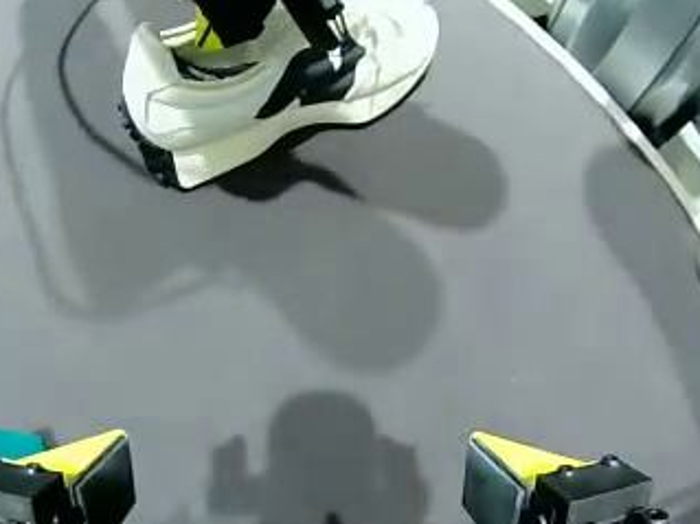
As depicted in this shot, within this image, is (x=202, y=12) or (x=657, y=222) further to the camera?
(x=657, y=222)

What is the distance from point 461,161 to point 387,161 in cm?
6.7

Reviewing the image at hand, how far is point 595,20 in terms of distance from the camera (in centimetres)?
63.6

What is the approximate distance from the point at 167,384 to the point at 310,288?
0.385 ft

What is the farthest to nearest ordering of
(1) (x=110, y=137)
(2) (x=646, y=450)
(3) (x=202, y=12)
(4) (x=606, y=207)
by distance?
(4) (x=606, y=207), (1) (x=110, y=137), (2) (x=646, y=450), (3) (x=202, y=12)

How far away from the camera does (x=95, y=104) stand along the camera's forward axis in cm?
36.3

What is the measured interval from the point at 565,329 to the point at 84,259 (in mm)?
371

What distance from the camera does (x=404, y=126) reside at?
393 mm

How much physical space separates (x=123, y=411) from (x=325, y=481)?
0.139m

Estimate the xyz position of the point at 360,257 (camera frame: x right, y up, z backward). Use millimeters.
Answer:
(8, 3, -335)

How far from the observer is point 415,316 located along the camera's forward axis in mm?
322

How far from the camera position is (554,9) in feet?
2.550

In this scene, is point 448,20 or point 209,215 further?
point 448,20

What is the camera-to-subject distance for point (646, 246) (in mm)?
384

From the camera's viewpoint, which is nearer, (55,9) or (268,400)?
(268,400)

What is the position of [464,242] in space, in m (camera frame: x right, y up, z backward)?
(0.088, 0.016, -0.353)

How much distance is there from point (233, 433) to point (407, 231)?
0.191 meters

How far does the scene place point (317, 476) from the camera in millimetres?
269

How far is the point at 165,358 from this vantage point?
0.286m

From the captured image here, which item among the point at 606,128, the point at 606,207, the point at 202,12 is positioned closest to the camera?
the point at 202,12

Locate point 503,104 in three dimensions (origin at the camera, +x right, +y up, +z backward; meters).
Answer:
(0.154, 0.157, -0.427)

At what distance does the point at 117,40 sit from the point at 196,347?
33.9 centimetres

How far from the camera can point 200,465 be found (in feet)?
0.857
